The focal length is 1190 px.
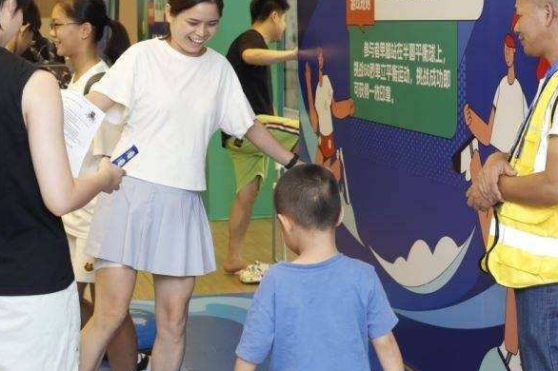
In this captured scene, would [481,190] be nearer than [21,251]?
No

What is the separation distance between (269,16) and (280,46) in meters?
1.44

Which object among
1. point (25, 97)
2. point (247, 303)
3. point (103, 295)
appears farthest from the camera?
point (247, 303)

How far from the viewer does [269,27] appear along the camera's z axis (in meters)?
6.94

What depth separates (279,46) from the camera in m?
8.29

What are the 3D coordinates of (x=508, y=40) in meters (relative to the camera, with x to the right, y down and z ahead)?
(0.74, -0.47, 3.83)

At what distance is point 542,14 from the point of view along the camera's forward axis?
308 cm

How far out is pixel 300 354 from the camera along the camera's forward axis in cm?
266

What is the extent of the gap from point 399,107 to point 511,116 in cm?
97

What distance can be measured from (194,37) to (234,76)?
199mm

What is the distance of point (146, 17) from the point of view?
10.2 m

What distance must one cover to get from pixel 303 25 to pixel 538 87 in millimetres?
2537

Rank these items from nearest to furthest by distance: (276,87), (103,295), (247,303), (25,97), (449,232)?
(25,97) → (103,295) → (449,232) → (247,303) → (276,87)

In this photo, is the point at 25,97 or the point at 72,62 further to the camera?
the point at 72,62

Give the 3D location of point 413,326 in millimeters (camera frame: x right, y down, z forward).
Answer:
(546, 573, 4802)

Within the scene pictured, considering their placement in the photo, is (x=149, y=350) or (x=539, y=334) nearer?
(x=539, y=334)

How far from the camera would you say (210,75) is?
368cm

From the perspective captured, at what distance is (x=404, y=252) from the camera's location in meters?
4.81

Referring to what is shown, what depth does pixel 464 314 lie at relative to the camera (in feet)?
14.1

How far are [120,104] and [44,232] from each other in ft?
3.57

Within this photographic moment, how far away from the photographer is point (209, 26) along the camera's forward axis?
3.64 metres

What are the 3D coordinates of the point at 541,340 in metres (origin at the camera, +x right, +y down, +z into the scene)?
(0.69, 0.41, 3.14)

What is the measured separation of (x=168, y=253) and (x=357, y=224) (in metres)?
1.88
